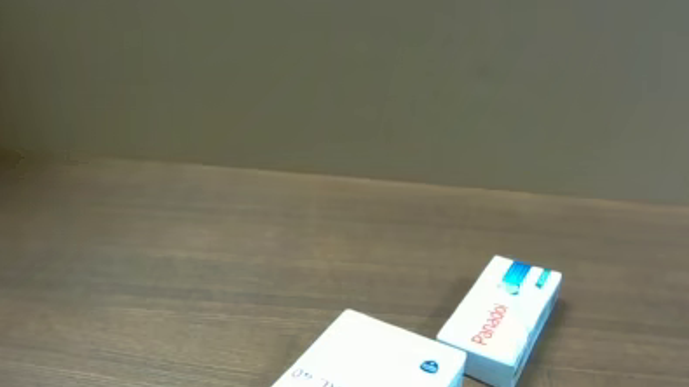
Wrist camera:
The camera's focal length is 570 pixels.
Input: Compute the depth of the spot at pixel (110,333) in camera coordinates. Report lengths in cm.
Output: 37.6 cm
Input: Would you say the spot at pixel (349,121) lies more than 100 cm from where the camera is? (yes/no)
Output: no
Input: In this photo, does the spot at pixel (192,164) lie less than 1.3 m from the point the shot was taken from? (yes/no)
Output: yes
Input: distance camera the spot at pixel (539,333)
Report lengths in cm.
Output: 38.7 cm
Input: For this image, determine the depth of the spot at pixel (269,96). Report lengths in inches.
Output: 23.7 in
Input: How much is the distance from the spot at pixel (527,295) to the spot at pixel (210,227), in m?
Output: 0.281 m
